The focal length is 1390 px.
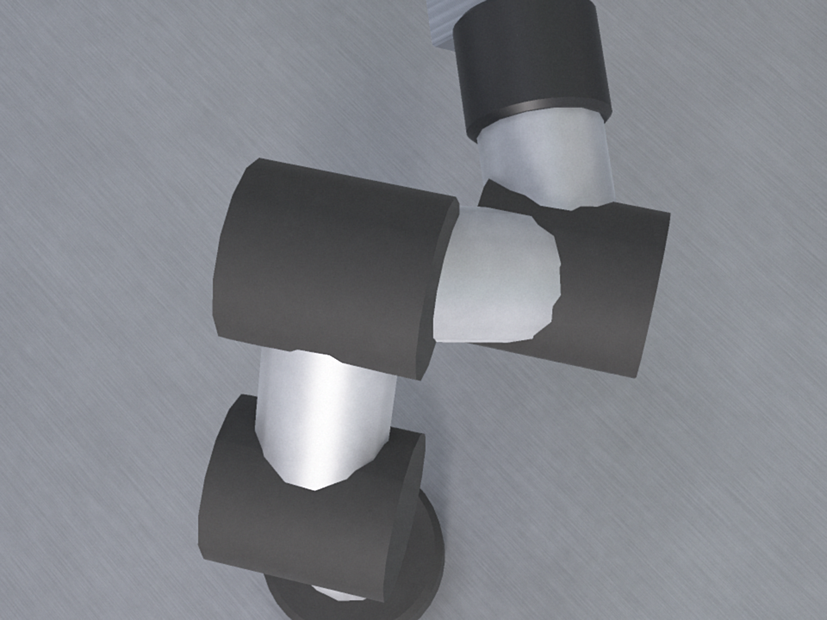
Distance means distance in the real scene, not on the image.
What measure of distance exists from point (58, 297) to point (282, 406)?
327mm

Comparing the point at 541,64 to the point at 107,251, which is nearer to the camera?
the point at 541,64

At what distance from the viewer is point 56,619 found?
78.3 centimetres

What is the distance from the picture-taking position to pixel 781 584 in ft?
2.504

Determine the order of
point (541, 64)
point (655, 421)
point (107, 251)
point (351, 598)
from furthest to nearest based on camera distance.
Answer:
point (107, 251) → point (655, 421) → point (351, 598) → point (541, 64)

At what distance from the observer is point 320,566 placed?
1.913 ft

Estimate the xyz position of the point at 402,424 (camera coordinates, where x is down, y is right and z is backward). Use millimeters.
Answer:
(66, -6, -806)

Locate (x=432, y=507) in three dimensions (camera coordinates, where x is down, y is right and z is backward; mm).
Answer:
(108, 11, -758)

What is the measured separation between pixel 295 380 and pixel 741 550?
0.331m

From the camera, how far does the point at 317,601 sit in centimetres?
74.2

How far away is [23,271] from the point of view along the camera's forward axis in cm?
85.2

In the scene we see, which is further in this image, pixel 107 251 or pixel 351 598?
pixel 107 251

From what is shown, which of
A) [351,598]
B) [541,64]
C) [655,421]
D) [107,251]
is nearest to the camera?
[541,64]

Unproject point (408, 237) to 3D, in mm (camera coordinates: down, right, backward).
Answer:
(-27, -2, -524)

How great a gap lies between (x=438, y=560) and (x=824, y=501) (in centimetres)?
21.9

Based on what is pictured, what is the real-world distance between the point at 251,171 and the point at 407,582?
287mm

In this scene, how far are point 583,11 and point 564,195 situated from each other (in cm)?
8.7

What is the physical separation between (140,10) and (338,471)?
44.6 centimetres

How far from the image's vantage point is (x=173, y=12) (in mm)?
902

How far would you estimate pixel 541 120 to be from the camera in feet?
1.992

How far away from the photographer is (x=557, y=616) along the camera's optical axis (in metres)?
0.766

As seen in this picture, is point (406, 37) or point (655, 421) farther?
point (406, 37)

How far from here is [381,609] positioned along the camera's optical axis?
739mm
